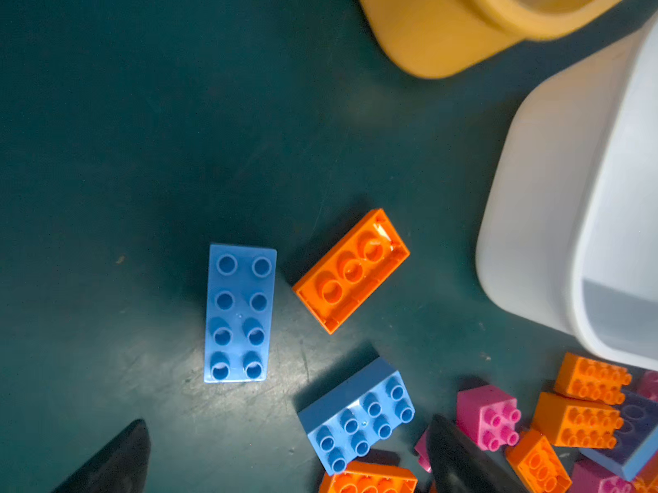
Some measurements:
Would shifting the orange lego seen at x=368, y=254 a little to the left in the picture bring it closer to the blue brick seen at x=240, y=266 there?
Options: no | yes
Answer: yes
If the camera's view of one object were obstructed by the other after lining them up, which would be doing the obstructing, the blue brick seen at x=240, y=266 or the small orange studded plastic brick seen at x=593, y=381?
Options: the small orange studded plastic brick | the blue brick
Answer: the blue brick
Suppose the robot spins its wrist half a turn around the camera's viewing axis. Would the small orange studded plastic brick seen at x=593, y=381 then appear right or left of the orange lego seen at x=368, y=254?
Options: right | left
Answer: left
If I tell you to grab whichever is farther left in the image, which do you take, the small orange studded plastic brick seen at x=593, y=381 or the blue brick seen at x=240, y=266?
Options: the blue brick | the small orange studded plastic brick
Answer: the blue brick
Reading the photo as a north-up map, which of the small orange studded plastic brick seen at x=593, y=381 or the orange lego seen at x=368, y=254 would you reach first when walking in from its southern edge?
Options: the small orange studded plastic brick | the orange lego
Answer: the small orange studded plastic brick
